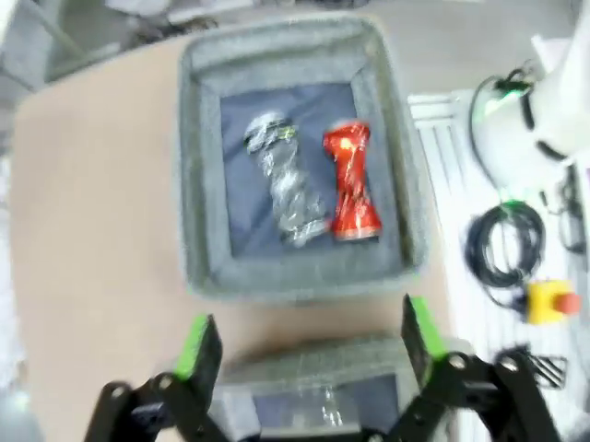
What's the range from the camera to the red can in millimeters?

323 millimetres

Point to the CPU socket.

no CPU socket in view

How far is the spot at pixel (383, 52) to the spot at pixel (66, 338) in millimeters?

516 millimetres

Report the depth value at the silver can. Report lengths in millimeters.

347 millimetres

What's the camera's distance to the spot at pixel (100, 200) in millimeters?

375 millimetres

